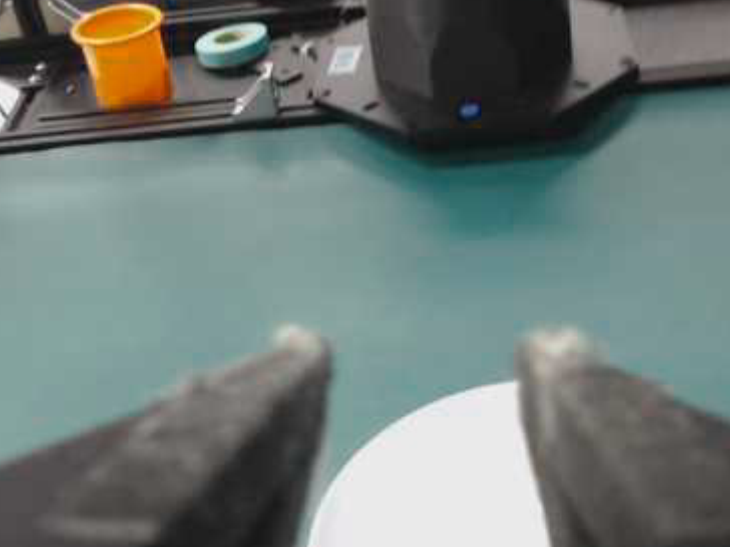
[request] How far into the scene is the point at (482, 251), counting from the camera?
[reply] About 670 mm from the camera.
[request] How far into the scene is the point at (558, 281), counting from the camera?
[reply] About 639 mm from the camera.
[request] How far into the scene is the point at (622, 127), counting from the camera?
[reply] About 761 mm from the camera.
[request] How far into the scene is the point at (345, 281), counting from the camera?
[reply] About 664 mm from the camera.
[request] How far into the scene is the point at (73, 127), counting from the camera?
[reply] About 832 mm from the camera.
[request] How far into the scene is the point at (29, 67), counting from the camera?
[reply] About 917 mm from the camera.
